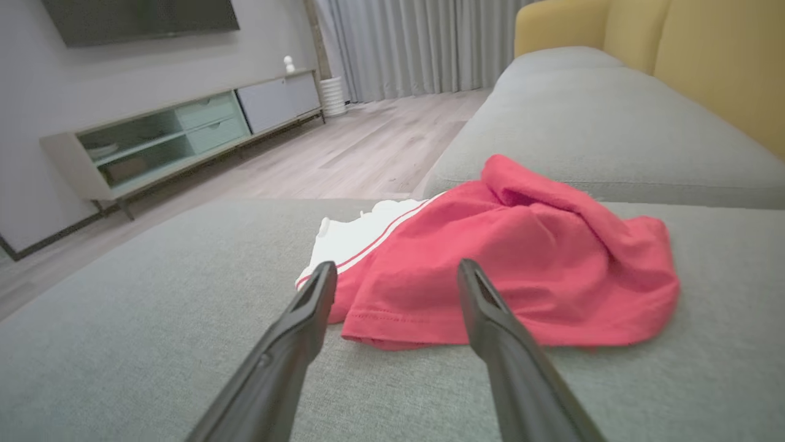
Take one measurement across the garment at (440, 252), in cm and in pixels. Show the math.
Real span: about 29.1 cm
Opposite edges: (313, 255), (670, 248)
Span in the image = sqrt((670 - 313)^2 + (255 - 248)^2) = 357 px
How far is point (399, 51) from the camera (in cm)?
327.3
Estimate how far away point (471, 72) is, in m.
3.11
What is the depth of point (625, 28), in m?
1.44
